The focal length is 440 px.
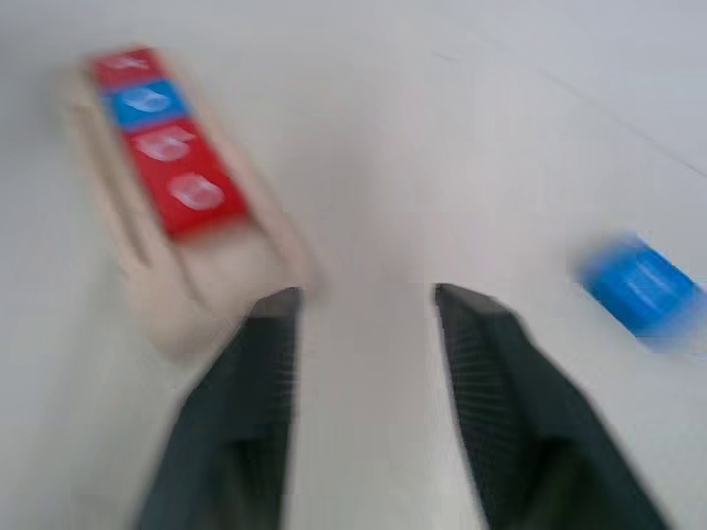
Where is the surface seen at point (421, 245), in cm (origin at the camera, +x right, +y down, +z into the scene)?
(3.0, -0.8, 17.4)

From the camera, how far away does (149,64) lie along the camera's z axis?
0.656 ft

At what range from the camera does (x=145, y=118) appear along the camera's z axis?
0.589 ft

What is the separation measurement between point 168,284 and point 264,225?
4.0 centimetres

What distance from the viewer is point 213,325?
14.4cm

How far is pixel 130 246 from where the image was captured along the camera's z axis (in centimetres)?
15.5

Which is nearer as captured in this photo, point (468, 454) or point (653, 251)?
point (468, 454)

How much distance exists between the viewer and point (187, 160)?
0.169 m

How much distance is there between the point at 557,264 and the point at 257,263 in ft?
0.388

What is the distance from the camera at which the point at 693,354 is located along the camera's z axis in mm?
157

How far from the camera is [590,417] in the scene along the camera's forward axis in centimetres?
6.3

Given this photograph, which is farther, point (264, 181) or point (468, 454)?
point (264, 181)

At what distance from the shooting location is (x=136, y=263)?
0.151 metres

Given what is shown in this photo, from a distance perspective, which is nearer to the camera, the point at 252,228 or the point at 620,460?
the point at 620,460

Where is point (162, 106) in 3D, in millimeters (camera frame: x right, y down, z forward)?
(-78, -68, 184)

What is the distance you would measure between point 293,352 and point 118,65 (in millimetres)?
184

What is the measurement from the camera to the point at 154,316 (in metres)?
0.142

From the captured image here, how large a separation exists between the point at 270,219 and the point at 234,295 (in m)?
0.034

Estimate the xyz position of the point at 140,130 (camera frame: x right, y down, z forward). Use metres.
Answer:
(-0.084, -0.055, 0.176)

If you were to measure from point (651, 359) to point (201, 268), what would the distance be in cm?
16.5
